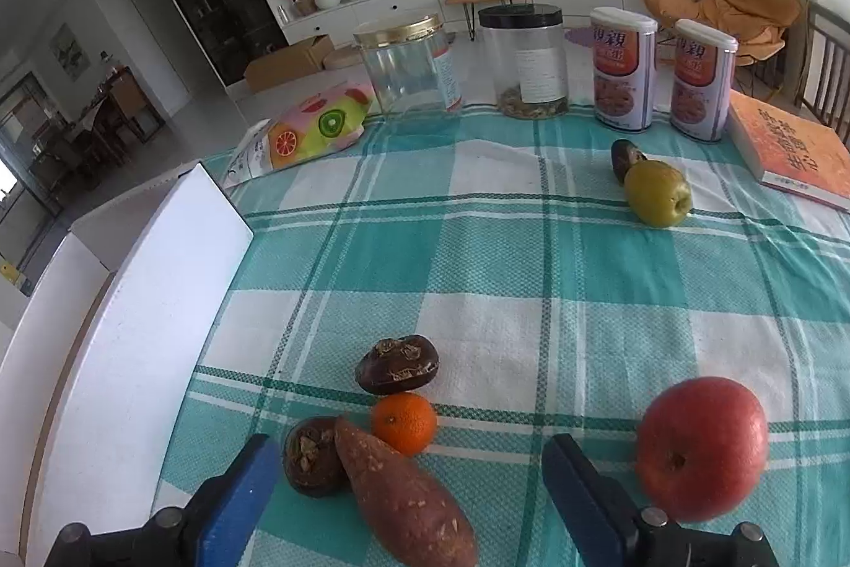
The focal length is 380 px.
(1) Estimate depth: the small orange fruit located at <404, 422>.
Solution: 7 inches
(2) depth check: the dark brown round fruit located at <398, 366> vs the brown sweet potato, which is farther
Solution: the dark brown round fruit
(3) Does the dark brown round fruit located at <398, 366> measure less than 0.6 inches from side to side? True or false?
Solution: false
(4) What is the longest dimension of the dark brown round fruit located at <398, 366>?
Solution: 2 inches
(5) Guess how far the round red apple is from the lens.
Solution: 4 inches
